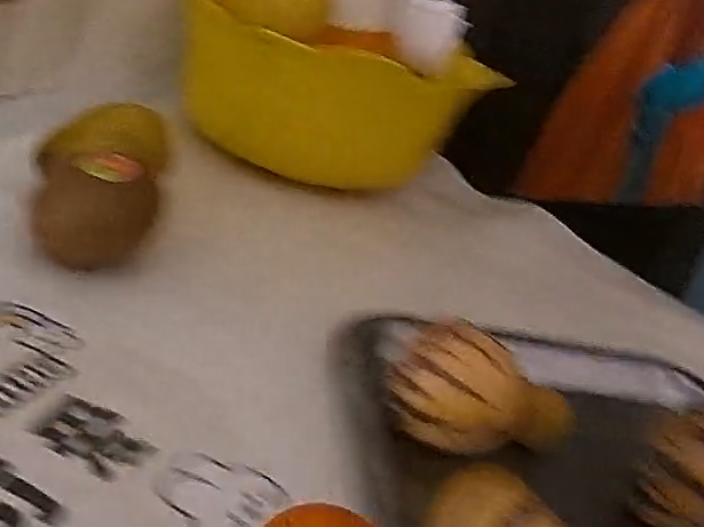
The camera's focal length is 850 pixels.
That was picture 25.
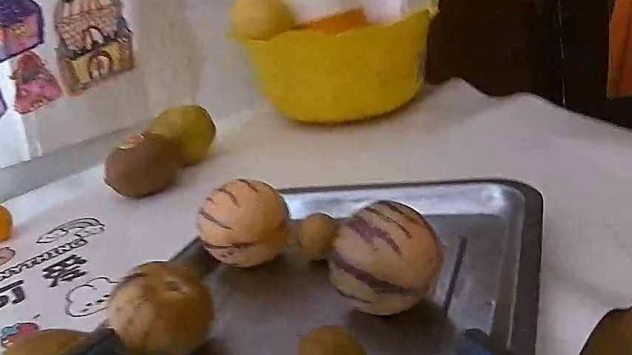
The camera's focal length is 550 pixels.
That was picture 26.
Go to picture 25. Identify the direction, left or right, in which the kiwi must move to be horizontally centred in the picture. right
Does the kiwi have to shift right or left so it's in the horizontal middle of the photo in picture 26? right
